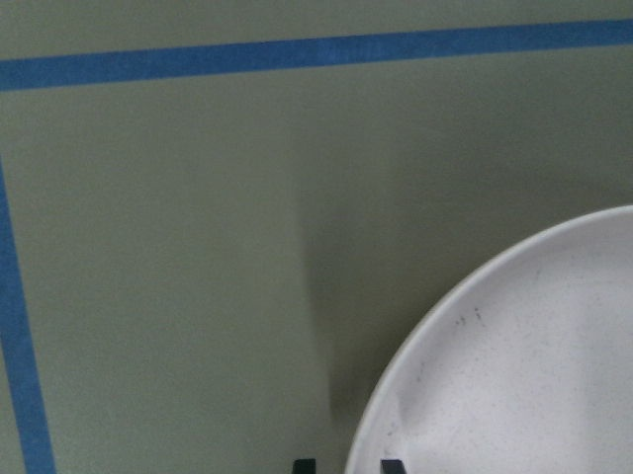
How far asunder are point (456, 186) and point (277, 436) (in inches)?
4.61

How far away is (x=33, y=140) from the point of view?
15.4 cm

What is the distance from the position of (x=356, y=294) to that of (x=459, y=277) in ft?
0.135

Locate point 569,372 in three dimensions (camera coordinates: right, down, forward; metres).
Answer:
(0.098, 0.052, 0.178)

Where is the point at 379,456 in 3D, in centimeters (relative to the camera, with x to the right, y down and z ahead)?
(2.3, 8.0, 16.9)

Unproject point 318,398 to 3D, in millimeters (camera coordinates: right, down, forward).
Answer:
(1, 61, 175)

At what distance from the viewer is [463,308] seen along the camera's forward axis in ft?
0.556

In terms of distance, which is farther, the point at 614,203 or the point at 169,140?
the point at 614,203

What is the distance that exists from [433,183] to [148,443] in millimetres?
143

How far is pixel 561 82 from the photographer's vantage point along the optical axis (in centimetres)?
17.7

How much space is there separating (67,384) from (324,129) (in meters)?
0.129

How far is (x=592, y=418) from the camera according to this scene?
7.11 inches

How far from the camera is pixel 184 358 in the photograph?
167 mm

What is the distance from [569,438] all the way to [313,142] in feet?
0.499

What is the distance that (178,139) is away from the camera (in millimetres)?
160

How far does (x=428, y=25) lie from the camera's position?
168 millimetres

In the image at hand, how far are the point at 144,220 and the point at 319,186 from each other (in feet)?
0.207

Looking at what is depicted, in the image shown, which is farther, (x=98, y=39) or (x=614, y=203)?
(x=614, y=203)

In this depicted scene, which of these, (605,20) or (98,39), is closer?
(98,39)

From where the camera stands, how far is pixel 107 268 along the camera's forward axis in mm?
161

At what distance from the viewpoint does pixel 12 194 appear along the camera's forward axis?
154mm
